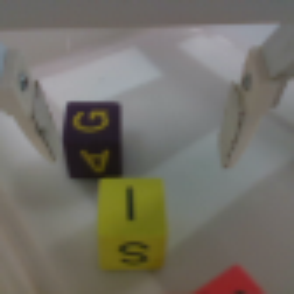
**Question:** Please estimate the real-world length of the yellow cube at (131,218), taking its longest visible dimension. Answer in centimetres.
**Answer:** 4.4 cm

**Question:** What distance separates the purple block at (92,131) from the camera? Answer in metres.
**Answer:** 0.214 m

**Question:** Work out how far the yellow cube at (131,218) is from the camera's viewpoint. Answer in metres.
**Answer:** 0.176 m

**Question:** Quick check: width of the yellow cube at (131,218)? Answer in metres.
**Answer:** 0.031 m

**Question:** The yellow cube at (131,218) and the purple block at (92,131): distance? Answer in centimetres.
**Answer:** 6.3 cm

